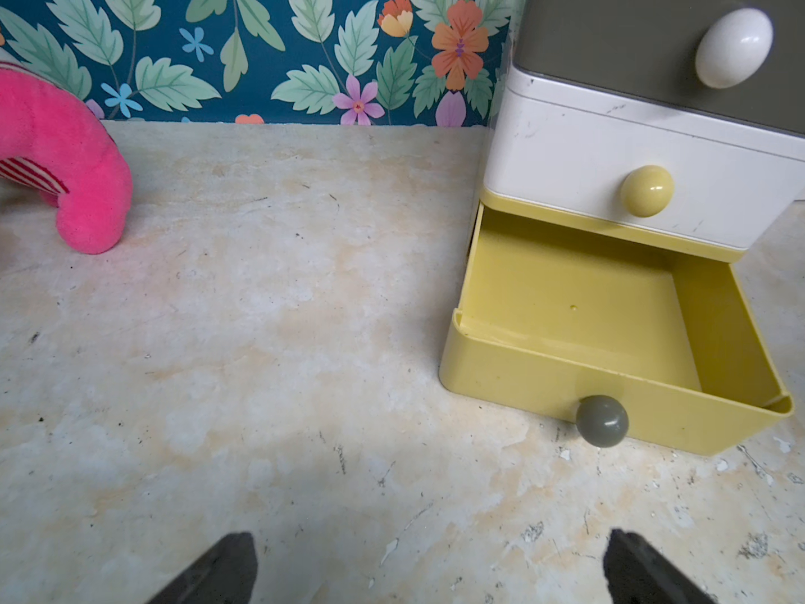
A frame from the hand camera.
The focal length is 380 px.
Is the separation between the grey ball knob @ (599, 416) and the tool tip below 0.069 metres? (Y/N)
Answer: N
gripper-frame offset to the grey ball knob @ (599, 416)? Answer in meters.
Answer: The gripper should go 0.093 metres to the right, 0.047 metres down and 0.112 metres forward.
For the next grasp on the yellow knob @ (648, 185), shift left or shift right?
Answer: Right, judging by the image.
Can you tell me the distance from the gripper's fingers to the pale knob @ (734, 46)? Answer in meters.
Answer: 0.236 metres.
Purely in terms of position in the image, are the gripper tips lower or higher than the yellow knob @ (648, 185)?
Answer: The gripper tips are lower in the image.
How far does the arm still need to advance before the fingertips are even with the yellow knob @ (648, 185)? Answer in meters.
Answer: That'd be 0.178 metres.
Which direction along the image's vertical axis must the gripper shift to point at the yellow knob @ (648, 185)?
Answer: It's up.
